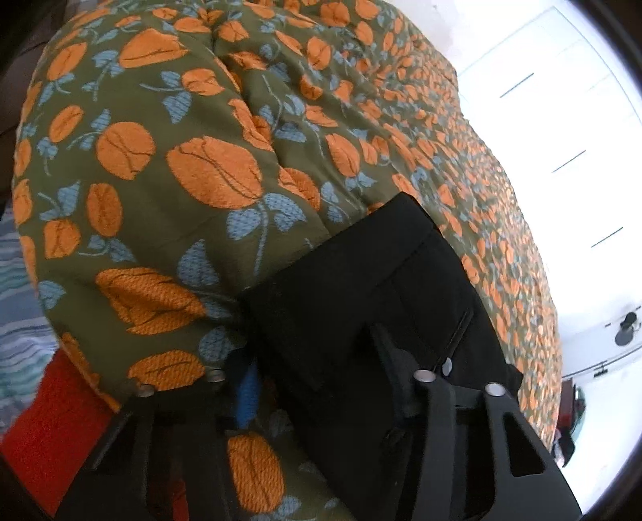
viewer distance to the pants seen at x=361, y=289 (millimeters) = 118
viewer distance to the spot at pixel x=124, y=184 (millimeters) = 75
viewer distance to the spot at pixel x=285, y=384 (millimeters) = 93
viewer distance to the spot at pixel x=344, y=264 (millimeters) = 119
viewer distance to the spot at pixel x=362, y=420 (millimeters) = 90
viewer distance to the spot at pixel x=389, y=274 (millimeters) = 129
